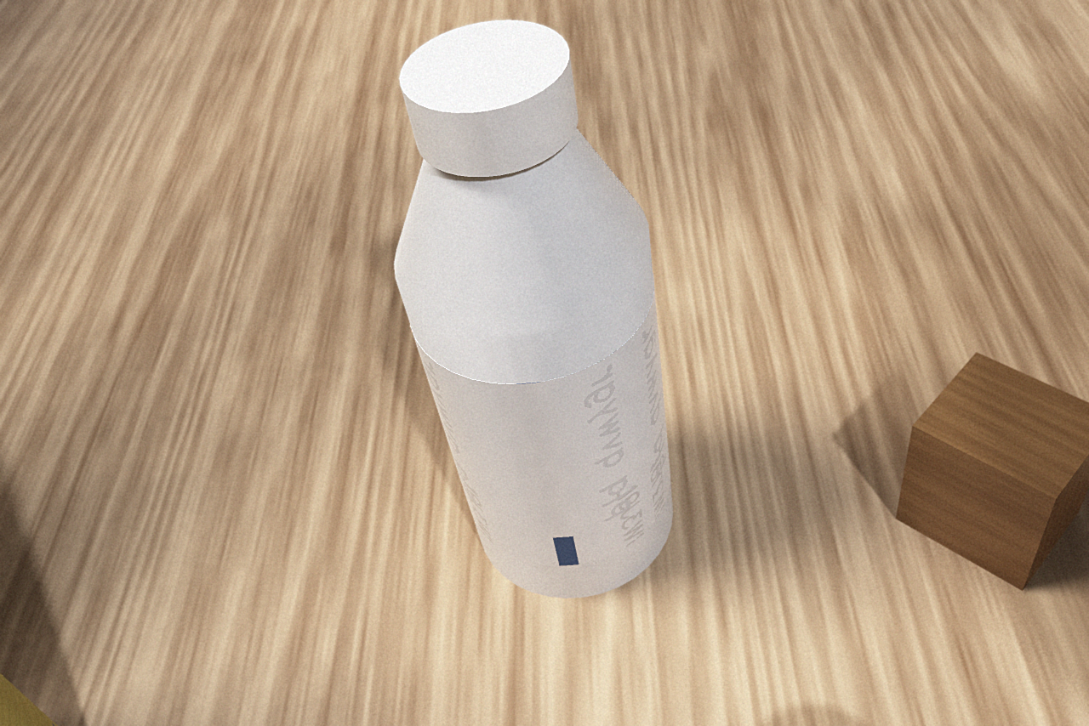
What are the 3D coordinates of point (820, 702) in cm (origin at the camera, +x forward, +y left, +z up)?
(23.2, -6.2, -7.6)

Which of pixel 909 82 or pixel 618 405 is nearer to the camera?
pixel 618 405

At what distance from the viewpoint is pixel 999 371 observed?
242 millimetres

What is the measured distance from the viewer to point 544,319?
19.1cm

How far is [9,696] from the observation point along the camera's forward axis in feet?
0.694

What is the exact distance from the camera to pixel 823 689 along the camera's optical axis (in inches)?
9.19

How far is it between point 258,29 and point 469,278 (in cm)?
35.9

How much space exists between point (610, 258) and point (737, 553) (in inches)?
4.01

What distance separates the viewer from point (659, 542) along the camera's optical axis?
0.262 meters

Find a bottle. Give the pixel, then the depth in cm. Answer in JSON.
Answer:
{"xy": [534, 313], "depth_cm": 19.0}

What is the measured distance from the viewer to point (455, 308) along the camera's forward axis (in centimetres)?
19.3

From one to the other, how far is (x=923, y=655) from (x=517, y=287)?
13.0cm

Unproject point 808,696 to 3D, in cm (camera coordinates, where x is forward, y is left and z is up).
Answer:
(23.3, -5.9, -7.5)

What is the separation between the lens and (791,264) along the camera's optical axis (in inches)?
13.03

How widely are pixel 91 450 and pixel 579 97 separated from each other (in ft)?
0.739

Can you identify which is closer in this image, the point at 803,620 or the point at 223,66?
the point at 803,620

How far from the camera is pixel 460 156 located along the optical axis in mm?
178

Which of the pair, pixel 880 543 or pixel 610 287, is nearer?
pixel 610 287
